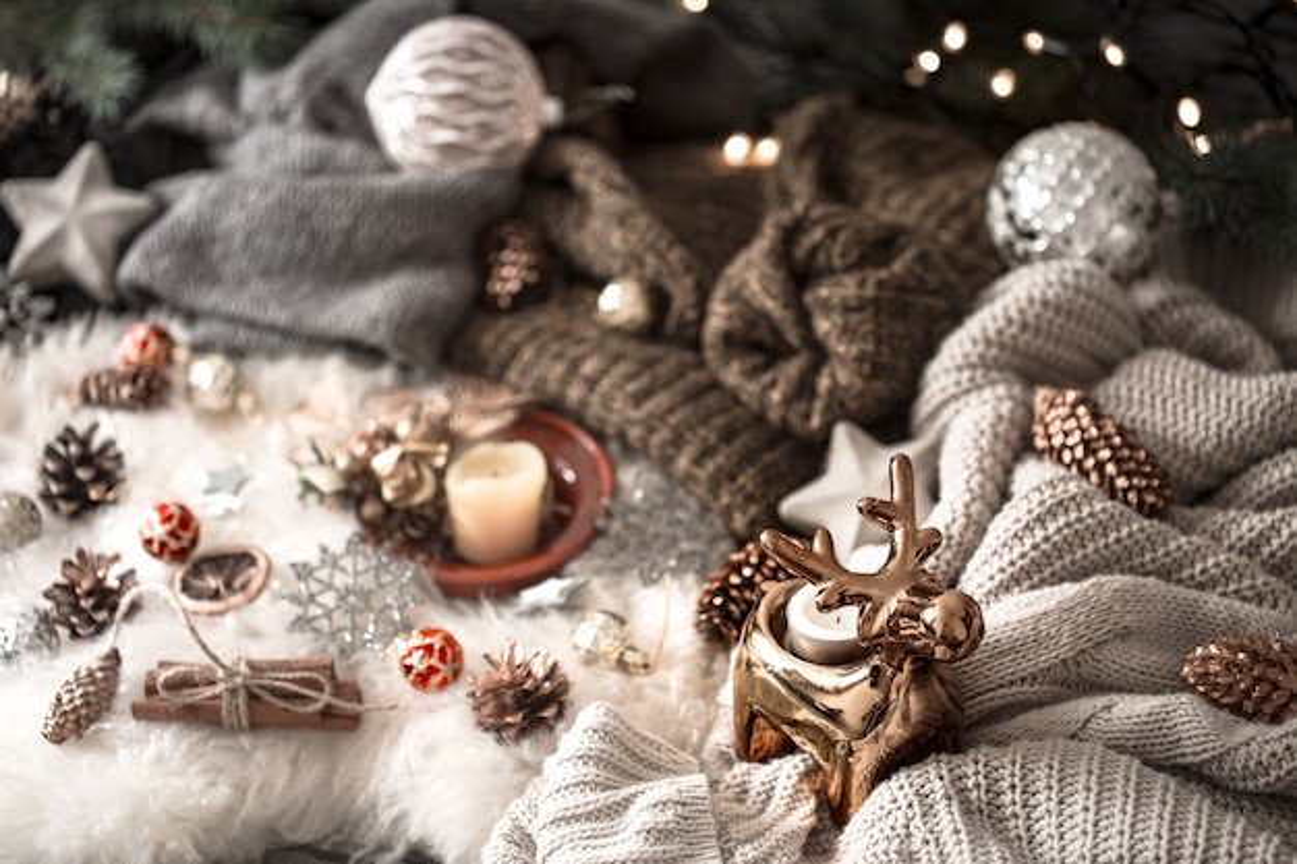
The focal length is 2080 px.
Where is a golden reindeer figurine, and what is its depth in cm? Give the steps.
Pixel: (875, 682)
Endpoints: (833, 819), (908, 458)
Size in the image = √((908 − 833)² + (819 − 458)²) = 369 px
Real size ≈ 14.2 cm
Distance = focal length × real size ÷ size in the image = 2080 × 14.2 ÷ 369 = 80.0 cm
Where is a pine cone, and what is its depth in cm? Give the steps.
Pixel: (1099, 450)
Endpoints: (1036, 398), (1167, 506)
Size in the image = √((1167 − 1036)² + (506 − 398)²) = 170 px
Real size ≈ 7.3 cm
Distance = focal length × real size ÷ size in the image = 2080 × 7.3 ÷ 170 = 89.3 cm
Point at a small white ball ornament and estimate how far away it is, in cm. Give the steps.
Pixel: (456, 98)
Endpoints: (365, 104), (543, 92)
Size in the image = √((543 − 365)² + (104 − 92)²) = 178 px
Real size ≈ 9.4 cm
Distance = focal length × real size ÷ size in the image = 2080 × 9.4 ÷ 178 = 109.8 cm
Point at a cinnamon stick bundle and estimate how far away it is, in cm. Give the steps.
Pixel: (253, 699)
Endpoints: (131, 703), (361, 699)
Size in the image = √((361 − 131)² + (703 − 699)²) = 230 px
Real size ≈ 9.9 cm
Distance = focal length × real size ÷ size in the image = 2080 × 9.9 ÷ 230 = 89.5 cm
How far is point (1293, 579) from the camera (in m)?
0.88
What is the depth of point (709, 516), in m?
0.99
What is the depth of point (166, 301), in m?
1.12
